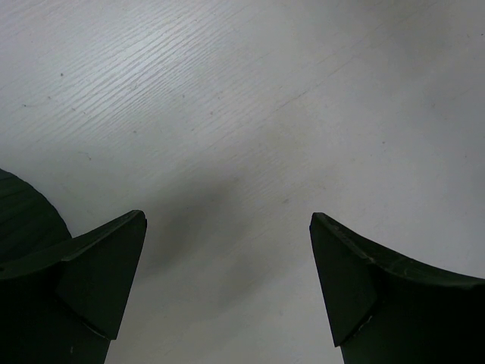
How far in front of the tool tip does the bin located at (18, 216) sit along the gripper's pointing direction, ignoring sideways offset? Use a full sentence.
Along where the gripper points, the separation between its tips and the bin located at (18, 216) is 1.4 inches.

How far does the bin located at (18, 216) sit to either side of the jaws? Use a full sentence.
The left/right gap between the gripper fingers and the bin located at (18, 216) measures 6.0 inches to the left.

